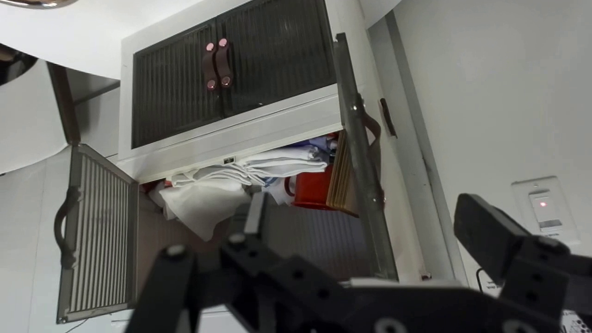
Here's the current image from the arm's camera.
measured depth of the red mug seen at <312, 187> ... 0.520 meters
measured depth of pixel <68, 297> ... 0.382 meters
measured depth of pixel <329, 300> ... 0.082 meters
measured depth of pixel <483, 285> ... 0.623 meters
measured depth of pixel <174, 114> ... 0.575 meters
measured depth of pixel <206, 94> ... 0.553 meters
